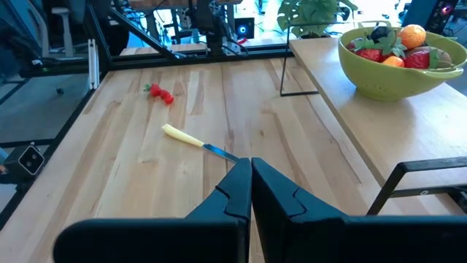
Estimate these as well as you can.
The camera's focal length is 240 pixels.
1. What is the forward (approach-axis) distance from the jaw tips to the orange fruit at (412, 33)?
about 8.6 in
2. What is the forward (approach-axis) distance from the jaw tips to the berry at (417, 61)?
about 7.5 in
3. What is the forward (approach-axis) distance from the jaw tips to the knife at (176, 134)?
about 14.9 in
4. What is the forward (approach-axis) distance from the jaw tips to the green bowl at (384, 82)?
about 7.7 in
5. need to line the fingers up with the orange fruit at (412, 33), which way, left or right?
right
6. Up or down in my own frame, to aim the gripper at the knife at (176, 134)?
down
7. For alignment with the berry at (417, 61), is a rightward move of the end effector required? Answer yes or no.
yes
